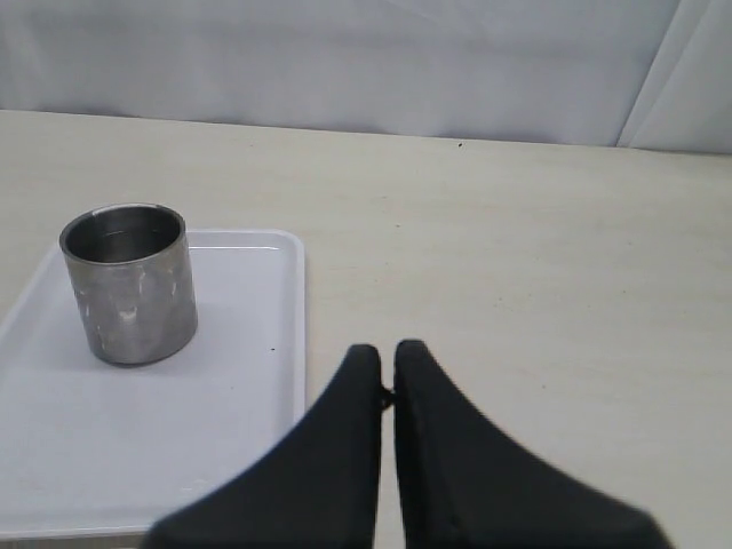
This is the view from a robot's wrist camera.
[request] Is the gap between the camera and pixel (223, 302) smaller than 20 cm?
[reply] nope
[request] I'd like the distance from the camera to pixel (660, 22). (in cm)
[reply] 63.1
[request] Depth estimate for pixel (647, 280), please. (in cm)
[reply] 48.7
